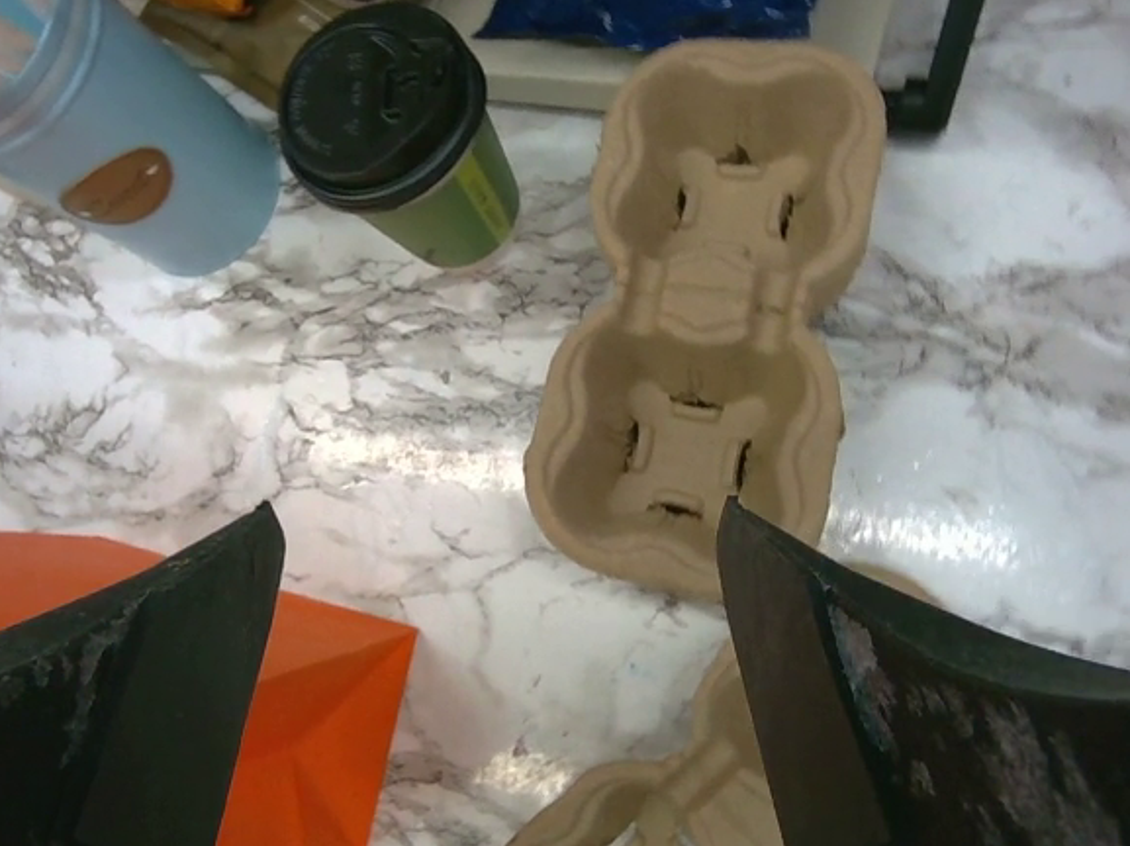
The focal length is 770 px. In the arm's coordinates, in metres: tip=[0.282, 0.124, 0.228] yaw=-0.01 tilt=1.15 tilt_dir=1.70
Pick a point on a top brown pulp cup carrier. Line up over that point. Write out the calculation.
Top brown pulp cup carrier: at (694, 392)
Going straight down, the gripper lands at: (619, 571)
Error right in the image ~ 0.027 m
Error up in the image ~ 0.072 m
Image right, in the arm's axes = (cos(yaw), sin(yaw)) = (cos(-0.01), sin(-0.01)) = (1.000, -0.010)
Image up, in the arm's axes = (-sin(yaw), cos(yaw)) = (0.010, 1.000)
Move = error right * image right + error up * image up = 0.027 * (1.000, -0.010) + 0.072 * (0.010, 1.000) = (0.028, 0.072) m
Target = tip + move = (0.282, 0.124) + (0.028, 0.072) = (0.310, 0.196) m
Length of the move = sqrt(0.028**2 + 0.072**2) = 0.077 m
Lined up before moving (within 0.02 m)? 0.077 >= 0.02, so no
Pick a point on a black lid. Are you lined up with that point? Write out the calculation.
Black lid: at (380, 100)
Going straight down, the gripper lands at: (619, 571)
Error right in the image ~ -0.082 m
Error up in the image ~ 0.184 m
Image right, in the arm's axes = (cos(yaw), sin(yaw)) = (cos(-0.01), sin(-0.01)) = (1.000, -0.010)
Image up, in the arm's axes = (-sin(yaw), cos(yaw)) = (0.010, 1.000)
Move = error right * image right + error up * image up = -0.082 * (1.000, -0.010) + 0.184 * (0.010, 1.000) = (-0.080, 0.185) m
Target = tip + move = (0.282, 0.124) + (-0.080, 0.185) = (0.202, 0.309) m
Length of the move = sqrt((-0.080)**2 + 0.185**2) = 0.202 m
Lined up (within 0.02 m)? 0.202 >= 0.02, so no
